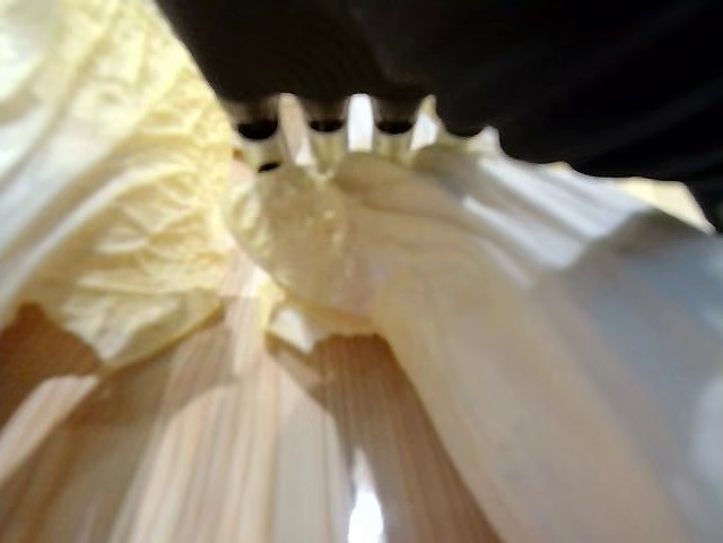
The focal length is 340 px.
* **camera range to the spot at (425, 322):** 5.3 inches
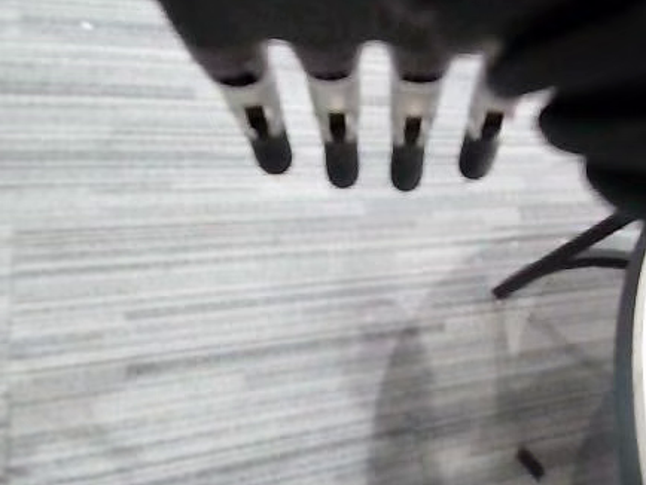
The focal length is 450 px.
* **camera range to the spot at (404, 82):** 4.8 inches
